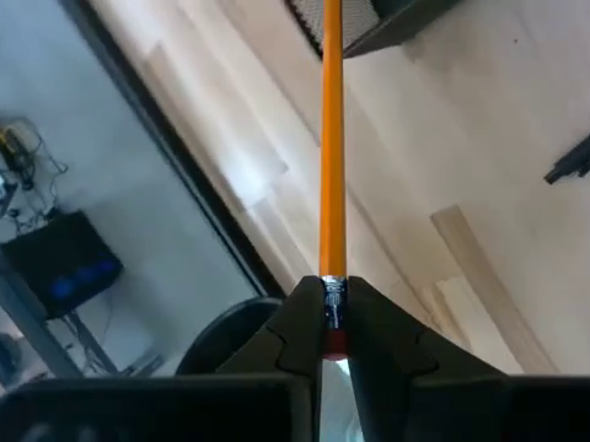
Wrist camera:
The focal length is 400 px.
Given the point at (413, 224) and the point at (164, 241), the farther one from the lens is the point at (164, 241).
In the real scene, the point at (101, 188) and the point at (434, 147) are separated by 215 centimetres, point to point.
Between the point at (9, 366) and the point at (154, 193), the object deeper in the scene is the point at (9, 366).
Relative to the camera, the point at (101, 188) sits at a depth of 210 centimetres.
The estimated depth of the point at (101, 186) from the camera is 209 centimetres.
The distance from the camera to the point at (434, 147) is 27 centimetres.
